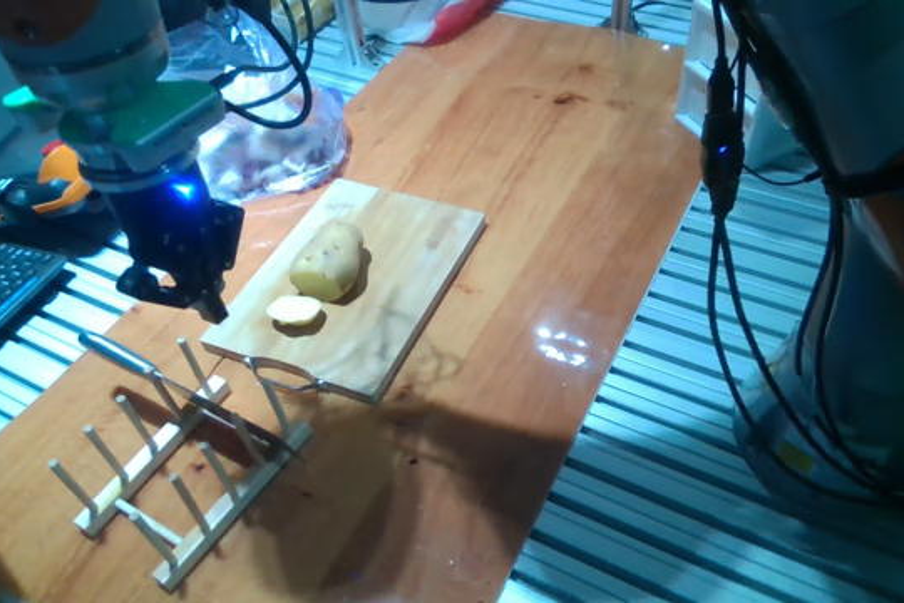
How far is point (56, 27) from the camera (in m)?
0.469
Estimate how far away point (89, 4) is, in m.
0.469
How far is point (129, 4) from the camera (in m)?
0.490
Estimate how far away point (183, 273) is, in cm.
65.2
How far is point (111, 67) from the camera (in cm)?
50.2
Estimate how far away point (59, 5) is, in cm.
46.0
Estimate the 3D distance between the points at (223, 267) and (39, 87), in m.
0.225
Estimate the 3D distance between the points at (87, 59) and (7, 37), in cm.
4.5
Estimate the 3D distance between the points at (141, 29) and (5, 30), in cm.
7.6
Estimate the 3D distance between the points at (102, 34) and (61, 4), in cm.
3.0
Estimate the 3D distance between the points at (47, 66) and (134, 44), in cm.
5.4
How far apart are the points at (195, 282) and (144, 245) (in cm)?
6.4
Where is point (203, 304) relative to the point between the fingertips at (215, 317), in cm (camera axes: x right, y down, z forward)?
0.0, -1.3, -2.8
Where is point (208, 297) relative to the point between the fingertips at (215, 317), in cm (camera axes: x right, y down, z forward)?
0.5, -1.9, -3.0
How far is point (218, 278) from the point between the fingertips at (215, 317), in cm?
4.8
